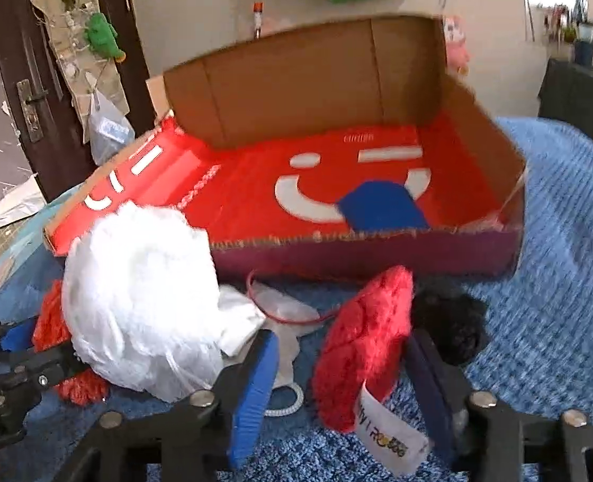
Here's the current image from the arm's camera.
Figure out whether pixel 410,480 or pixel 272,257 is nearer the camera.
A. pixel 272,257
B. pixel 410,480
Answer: B. pixel 410,480
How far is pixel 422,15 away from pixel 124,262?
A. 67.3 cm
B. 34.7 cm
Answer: B. 34.7 cm
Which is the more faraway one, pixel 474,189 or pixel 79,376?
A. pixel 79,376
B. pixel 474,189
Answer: B. pixel 474,189
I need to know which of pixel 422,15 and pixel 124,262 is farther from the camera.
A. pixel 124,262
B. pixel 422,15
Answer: B. pixel 422,15
